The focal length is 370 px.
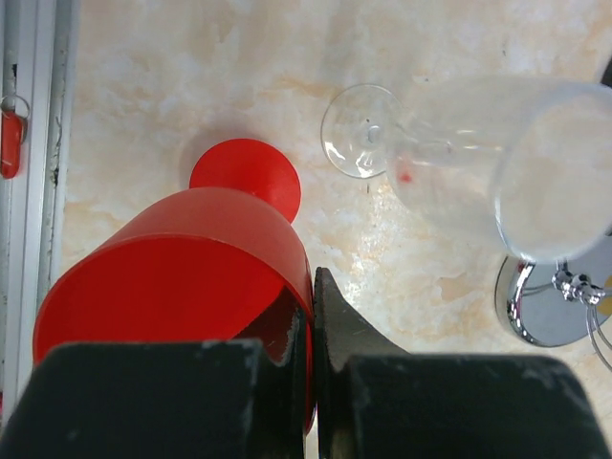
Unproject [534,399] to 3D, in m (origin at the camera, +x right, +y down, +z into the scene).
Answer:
(0.019, 0.014, 0.031)

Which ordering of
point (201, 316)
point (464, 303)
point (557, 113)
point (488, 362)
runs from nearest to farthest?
point (488, 362)
point (557, 113)
point (201, 316)
point (464, 303)

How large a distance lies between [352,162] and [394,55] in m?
0.081

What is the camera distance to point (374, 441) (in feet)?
0.096

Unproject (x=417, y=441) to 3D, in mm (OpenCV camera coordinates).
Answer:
(8, 17, 29)

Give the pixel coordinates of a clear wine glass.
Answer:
[459, 158]

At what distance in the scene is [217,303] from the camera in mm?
151

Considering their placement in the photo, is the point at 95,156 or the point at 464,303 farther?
the point at 464,303

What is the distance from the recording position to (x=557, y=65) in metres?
0.301

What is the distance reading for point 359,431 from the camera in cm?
3.1

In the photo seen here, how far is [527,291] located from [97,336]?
1.166 feet

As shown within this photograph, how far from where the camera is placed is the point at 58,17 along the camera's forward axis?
22.4 cm

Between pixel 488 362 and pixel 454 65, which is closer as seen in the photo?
pixel 488 362

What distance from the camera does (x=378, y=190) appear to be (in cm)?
30.0

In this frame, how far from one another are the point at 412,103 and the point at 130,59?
7.78 inches

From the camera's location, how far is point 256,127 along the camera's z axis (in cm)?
26.3

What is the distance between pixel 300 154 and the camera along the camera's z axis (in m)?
0.276

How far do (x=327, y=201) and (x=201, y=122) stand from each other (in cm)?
10.8

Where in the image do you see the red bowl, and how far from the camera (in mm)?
(171, 268), 143 mm
